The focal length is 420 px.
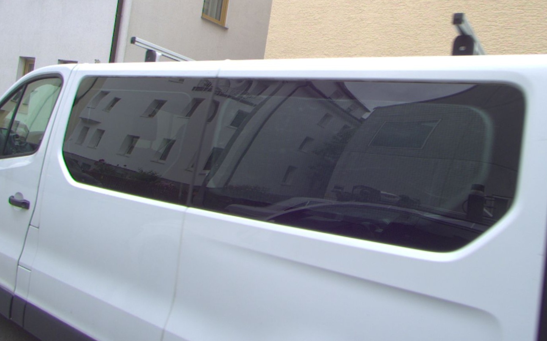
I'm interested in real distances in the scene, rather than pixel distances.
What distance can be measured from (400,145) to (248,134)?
0.67 m

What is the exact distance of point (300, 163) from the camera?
1547 mm

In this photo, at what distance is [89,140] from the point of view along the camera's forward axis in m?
2.59

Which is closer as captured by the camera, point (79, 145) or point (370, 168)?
point (370, 168)

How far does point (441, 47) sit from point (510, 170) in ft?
1.34

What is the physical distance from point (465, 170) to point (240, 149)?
0.90 meters

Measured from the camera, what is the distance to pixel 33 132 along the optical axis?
290cm

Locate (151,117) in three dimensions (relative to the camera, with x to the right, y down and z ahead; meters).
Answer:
(-0.61, -0.26, 2.18)

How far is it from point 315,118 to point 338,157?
0.73 feet

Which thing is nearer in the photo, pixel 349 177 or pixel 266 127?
pixel 349 177

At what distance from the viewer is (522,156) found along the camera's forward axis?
1146 mm

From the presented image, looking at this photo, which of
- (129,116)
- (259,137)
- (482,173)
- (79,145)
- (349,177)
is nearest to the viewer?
(482,173)

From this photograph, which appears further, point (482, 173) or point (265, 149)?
point (265, 149)

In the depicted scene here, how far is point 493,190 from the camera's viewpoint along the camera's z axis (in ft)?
3.88

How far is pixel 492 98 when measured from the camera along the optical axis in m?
1.19

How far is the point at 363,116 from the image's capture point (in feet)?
4.85

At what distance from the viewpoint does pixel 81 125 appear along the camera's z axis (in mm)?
2623

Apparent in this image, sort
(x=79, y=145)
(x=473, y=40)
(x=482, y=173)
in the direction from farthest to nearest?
(x=79, y=145), (x=473, y=40), (x=482, y=173)

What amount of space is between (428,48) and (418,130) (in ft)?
0.92

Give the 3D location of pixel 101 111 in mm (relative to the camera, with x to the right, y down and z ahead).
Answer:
(-1054, -355, 2705)

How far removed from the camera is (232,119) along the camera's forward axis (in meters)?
1.88

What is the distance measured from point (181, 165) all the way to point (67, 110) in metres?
1.10

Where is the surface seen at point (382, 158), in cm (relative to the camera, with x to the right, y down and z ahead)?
(37, -4, 138)
